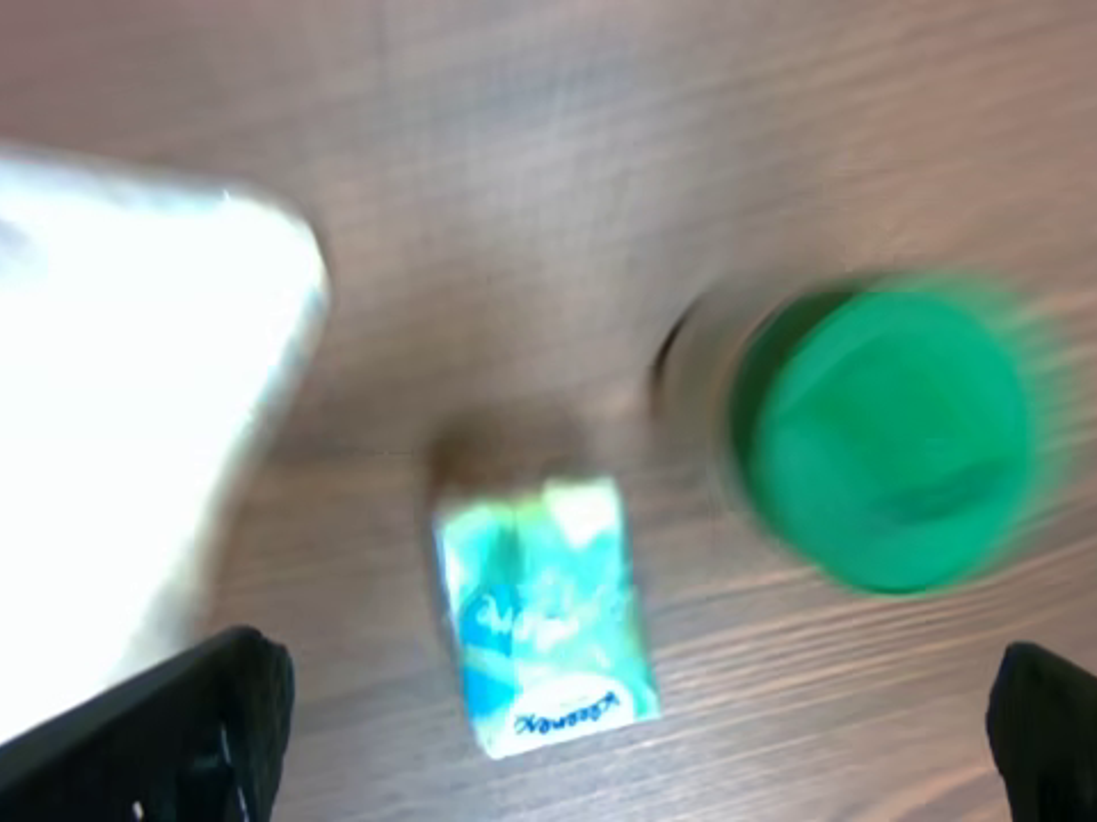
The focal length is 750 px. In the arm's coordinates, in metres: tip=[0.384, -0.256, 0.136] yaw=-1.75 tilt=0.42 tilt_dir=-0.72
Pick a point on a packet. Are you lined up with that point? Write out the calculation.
Packet: pixel (529, 546)
Going straight down, the gripper lands at: (542, 498)
Offset right in the picture ≈ -0.004 m
Offset up in the picture ≈ -0.012 m
Picture right, in the arm's axes = (cos(yaw), sin(yaw)) = (cos(-1.75), sin(-1.75)) = (-0.178, -0.984)
Picture up, in the arm's axes = (-sin(yaw), cos(yaw)) = (0.984, -0.178)
Move = offset right × picture right + offset up × picture up = -0.004 × (-0.178, -0.984) + (-0.012) × (0.984, -0.178) = (-0.011, 0.006) m
New position = tip + move = (0.384, -0.256) + (-0.011, 0.006) = (0.373, -0.250) m
Distance to move = √((-0.011)² + 0.006²) = 0.013 m
Lined up (within 0.02 m)? 0.013 < 0.02, so yes
